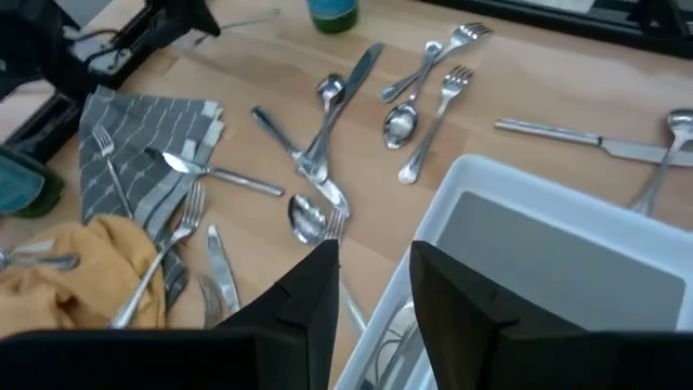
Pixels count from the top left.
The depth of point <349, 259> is 38.4 centimetres.
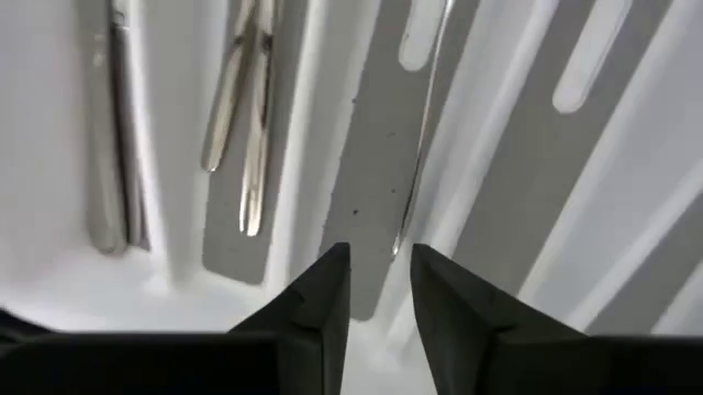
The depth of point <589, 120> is 13.5 centimetres.
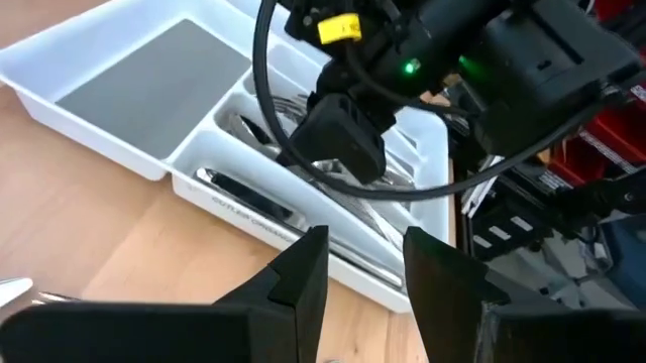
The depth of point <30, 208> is 21.7 centimetres.
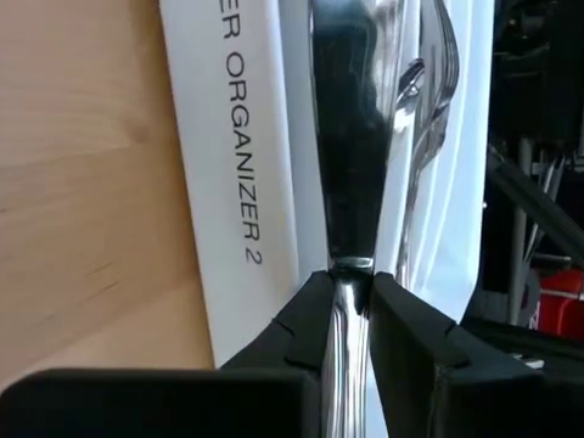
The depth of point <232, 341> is 12.3 centimetres.
